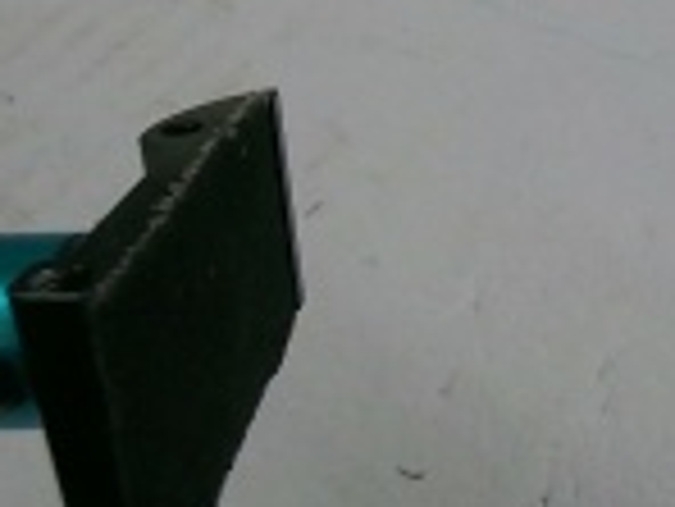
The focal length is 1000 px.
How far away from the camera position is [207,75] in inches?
9.70

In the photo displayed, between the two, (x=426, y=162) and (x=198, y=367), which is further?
(x=426, y=162)

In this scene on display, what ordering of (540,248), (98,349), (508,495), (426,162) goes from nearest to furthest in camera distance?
(98,349)
(508,495)
(540,248)
(426,162)

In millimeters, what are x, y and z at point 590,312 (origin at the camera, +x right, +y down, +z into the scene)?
(48, 12, 185)

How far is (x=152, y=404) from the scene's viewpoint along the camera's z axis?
0.084 metres

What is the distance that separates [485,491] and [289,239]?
0.233 feet

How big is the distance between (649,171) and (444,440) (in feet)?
0.246

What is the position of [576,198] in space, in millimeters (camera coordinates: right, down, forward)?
(50, -11, 203)

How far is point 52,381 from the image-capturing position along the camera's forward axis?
78 millimetres

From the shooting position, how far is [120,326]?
3.12 inches

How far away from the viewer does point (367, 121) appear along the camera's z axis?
228 millimetres

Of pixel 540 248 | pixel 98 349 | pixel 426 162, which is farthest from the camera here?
pixel 426 162

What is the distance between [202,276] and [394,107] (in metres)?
0.143

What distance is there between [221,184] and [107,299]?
2.4cm

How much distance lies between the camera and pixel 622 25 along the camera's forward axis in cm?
23.5

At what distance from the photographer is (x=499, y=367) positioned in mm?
182

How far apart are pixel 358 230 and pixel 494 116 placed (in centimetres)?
4.3

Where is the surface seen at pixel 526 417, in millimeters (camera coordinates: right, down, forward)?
(34, 29, 175)

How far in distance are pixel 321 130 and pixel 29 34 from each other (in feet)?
0.279

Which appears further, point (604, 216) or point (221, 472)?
point (604, 216)

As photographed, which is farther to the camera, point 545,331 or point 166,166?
point 545,331

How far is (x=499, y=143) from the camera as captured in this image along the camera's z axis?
21.7 centimetres

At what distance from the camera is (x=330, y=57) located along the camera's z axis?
9.60 inches
